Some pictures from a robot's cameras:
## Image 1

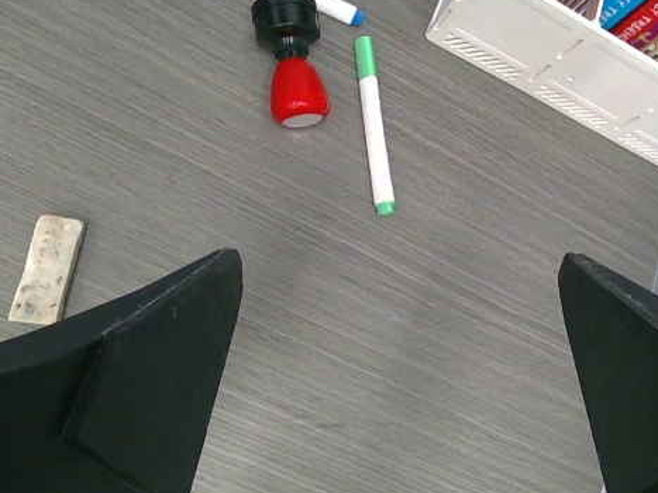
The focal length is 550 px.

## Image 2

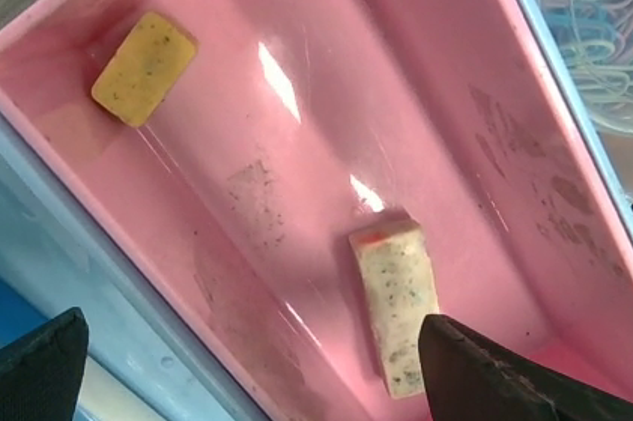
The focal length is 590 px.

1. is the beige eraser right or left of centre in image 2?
left
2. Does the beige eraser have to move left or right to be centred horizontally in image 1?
right
